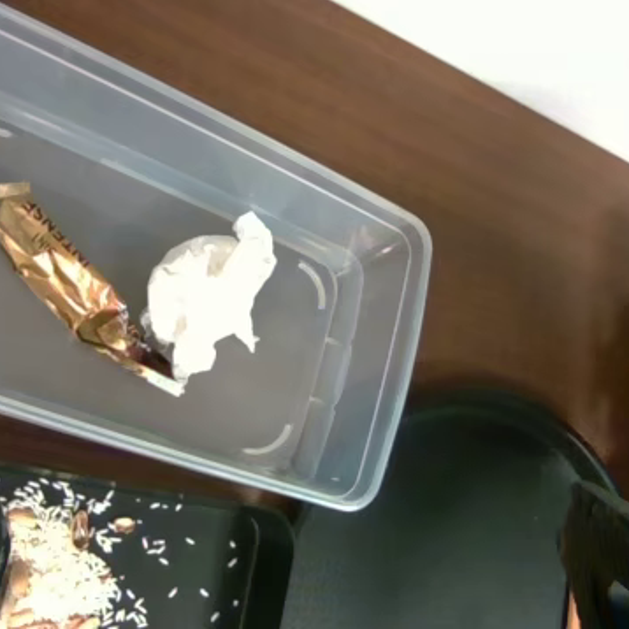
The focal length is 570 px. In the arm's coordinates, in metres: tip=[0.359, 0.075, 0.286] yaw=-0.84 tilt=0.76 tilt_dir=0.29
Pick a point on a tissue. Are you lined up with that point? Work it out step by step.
Tissue: at (213, 269)
Going straight down, the gripper lands at: (108, 457)
Offset right in the picture ≈ 0.051 m
Offset up in the picture ≈ 0.118 m
Picture right, in the arm's axes = (cos(yaw), sin(yaw)) = (cos(-0.84), sin(-0.84)) = (0.667, -0.745)
Picture up, in the arm's axes = (-sin(yaw), cos(yaw)) = (0.745, 0.667)
Move = offset right × picture right + offset up × picture up = 0.051 × (0.667, -0.745) + 0.118 × (0.745, 0.667) = (0.122, 0.041) m
Goal = tip + move = (0.359, 0.075) + (0.122, 0.041) = (0.481, 0.116) m
Distance to move = √(0.122² + 0.041²) = 0.129 m
Lined up (within 0.02 m)? 0.129 ≥ 0.02, so no
